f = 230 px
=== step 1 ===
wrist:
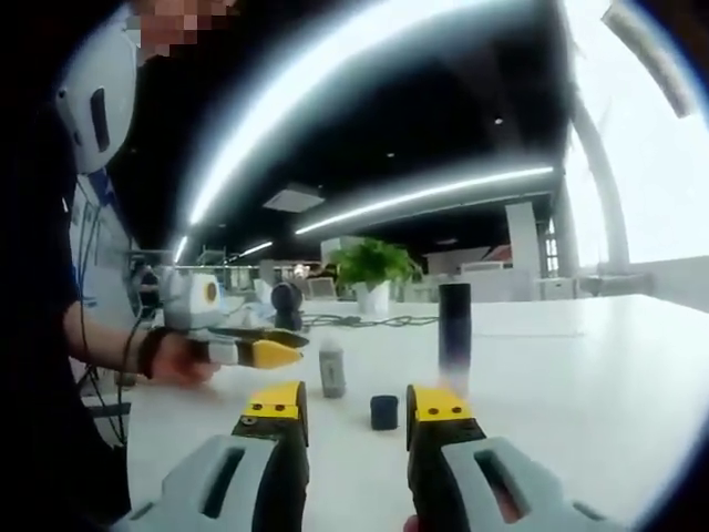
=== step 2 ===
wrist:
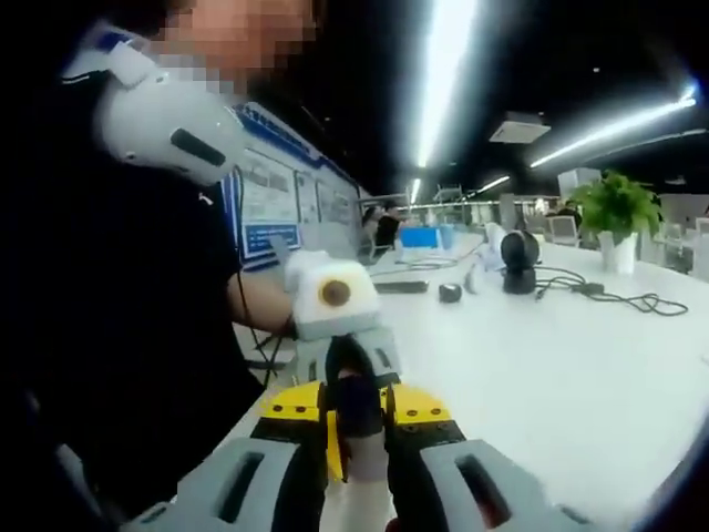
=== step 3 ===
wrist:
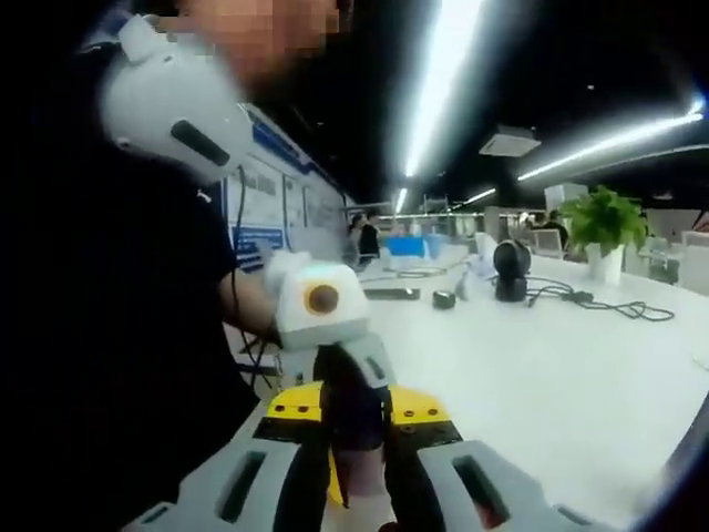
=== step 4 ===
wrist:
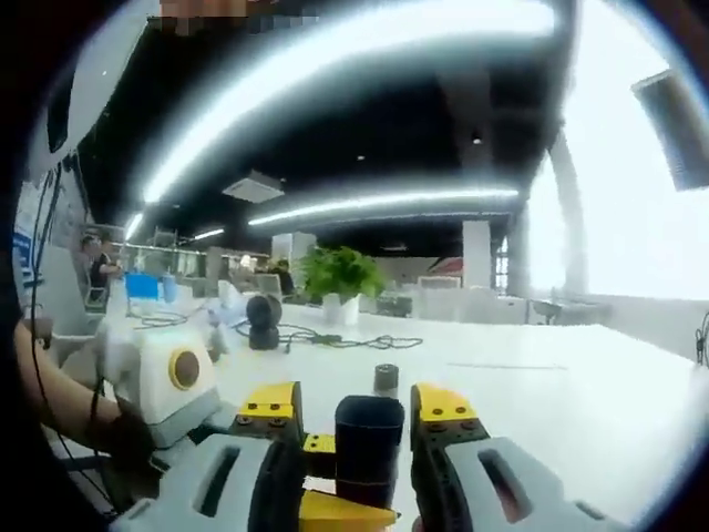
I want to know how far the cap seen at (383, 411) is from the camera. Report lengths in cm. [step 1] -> about 17.0 cm
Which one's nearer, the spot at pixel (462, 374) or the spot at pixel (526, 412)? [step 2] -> the spot at pixel (526, 412)
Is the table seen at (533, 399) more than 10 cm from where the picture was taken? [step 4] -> yes
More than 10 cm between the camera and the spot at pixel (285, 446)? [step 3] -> no
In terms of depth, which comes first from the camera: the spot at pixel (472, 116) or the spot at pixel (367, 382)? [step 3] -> the spot at pixel (367, 382)
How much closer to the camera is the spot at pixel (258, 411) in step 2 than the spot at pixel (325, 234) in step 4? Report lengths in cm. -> 505.6 cm
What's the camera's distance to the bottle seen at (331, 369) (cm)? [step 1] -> about 23.6 cm
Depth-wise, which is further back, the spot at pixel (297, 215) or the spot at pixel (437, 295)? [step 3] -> the spot at pixel (297, 215)
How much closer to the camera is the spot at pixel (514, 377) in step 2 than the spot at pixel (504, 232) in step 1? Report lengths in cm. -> 454.9 cm
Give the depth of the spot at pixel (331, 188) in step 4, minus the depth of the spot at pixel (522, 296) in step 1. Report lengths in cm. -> 264.1 cm
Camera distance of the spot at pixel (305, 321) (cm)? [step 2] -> about 19.4 cm
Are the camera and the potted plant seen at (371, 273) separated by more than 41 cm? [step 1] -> yes
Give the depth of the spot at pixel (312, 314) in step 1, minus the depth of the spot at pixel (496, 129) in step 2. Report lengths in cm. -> -177.0 cm
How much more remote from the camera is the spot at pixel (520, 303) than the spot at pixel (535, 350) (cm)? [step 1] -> about 57.9 cm
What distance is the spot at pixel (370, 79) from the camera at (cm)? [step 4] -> about 156.9 cm
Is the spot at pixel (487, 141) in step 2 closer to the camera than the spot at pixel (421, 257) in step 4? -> yes
